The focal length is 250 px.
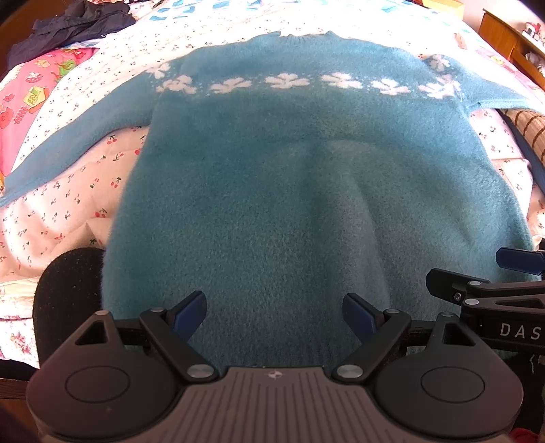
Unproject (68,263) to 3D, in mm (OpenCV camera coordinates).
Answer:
(-163, 22, 151)

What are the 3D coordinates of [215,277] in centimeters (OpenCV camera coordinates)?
(-4.2, 2.9, 17.5)

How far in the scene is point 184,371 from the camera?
58mm

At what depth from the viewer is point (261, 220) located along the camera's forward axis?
0.633 feet

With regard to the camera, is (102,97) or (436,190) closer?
(436,190)

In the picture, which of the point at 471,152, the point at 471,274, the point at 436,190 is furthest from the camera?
the point at 471,152

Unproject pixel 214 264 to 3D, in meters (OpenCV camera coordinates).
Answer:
(-0.043, 0.020, 0.179)

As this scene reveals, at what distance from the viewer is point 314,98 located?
0.850 feet

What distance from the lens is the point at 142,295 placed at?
0.14 m

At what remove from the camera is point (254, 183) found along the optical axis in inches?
8.13

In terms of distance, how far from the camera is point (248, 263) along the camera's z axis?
0.18m

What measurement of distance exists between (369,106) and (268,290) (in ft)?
0.78

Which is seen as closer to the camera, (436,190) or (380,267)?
(380,267)

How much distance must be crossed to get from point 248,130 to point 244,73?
13.1 centimetres

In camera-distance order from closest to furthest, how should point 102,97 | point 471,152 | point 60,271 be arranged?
1. point 60,271
2. point 471,152
3. point 102,97

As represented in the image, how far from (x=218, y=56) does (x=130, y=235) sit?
0.31m

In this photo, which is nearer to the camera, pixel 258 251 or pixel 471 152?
pixel 258 251

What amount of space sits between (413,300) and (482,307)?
10.8 cm

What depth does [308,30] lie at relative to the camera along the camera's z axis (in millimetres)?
378

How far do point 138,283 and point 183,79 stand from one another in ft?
0.87

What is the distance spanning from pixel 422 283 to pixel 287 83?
0.27m

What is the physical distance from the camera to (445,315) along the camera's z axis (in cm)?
8.2

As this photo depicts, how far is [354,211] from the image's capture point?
19.5cm
